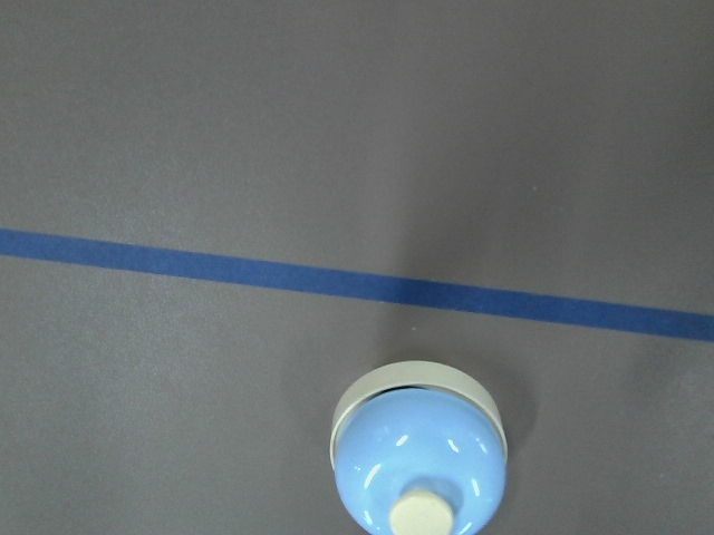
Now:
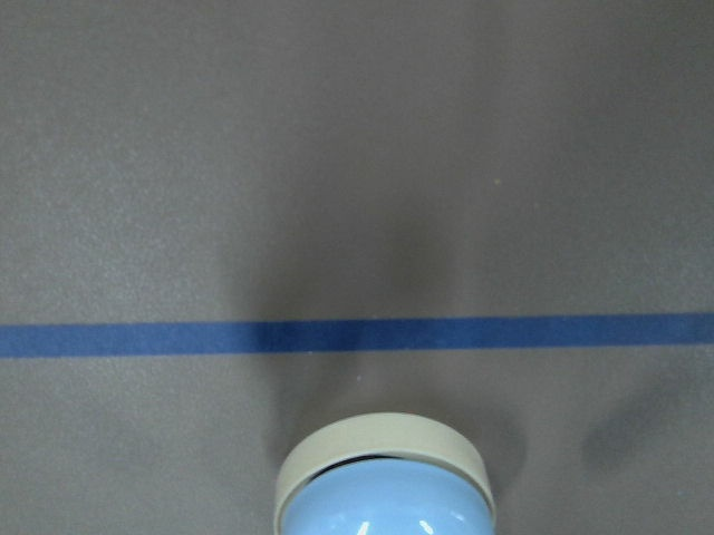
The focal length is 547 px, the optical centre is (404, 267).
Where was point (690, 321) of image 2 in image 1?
[672, 317]
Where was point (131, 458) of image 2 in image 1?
[229, 371]
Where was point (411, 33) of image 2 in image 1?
[487, 79]
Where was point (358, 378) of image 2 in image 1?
[412, 328]
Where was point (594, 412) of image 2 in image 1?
[591, 386]
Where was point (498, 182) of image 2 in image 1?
[535, 188]
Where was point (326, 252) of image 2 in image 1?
[405, 224]
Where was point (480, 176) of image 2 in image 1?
[522, 182]
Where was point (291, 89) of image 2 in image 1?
[402, 107]
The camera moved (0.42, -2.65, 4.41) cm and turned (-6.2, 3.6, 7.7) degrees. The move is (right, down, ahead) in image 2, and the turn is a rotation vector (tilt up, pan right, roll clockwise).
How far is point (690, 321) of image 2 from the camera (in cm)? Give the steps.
Same point in image 1: (672, 317)
Lens distortion: small
Without the rotation = (672, 317) rotated by (6.2, -3.6, -7.7) degrees = (631, 224)
Shift in y = 224 − 321 = -97 px
Pixels from centre = 224 − 267 = -43 px
Depth = (focal length × move down − pixels from centre × move ahead) / shift = (547 × (-2.65) − (-43) × 4.41) / (-97) = (-1449.55 − (-189.63)) / (-97) = -1259.92 / (-97) = 13.0 cm
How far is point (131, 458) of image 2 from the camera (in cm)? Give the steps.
Same point in image 1: (229, 371)
Lens distortion: small
Without the rotation = (229, 371) rotated by (6.2, -3.6, -7.7) degrees = (205, 337)
Shift in y = 337 − 458 = -121 px
Pixels from centre = 337 − 267 = 70 px
Depth = (focal length × move down − pixels from centre × move ahead) / shift = (547 × (-2.65) − 70 × 4.41) / (-121) = (-1449.55 − 308.7) / (-121) = -1758.25 / (-121) = 14.5 cm
